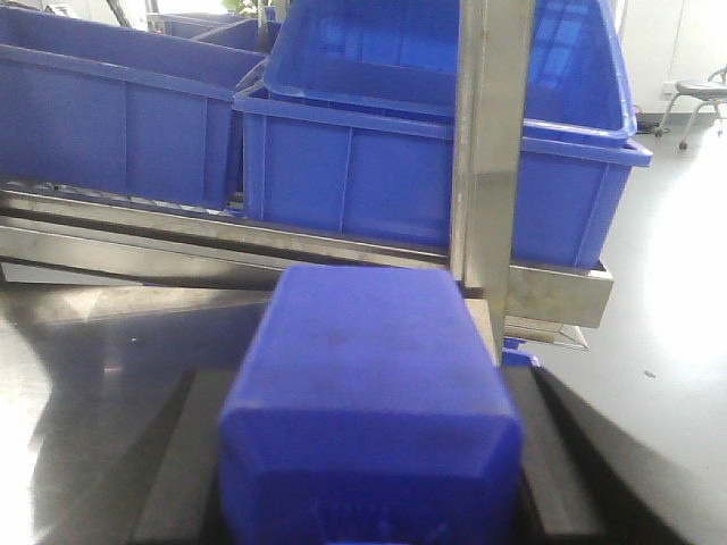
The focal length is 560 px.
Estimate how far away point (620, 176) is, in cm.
63.0
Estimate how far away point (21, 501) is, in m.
0.368
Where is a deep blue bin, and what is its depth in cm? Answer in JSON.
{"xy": [372, 430], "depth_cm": 7.6}
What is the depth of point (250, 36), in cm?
109.6
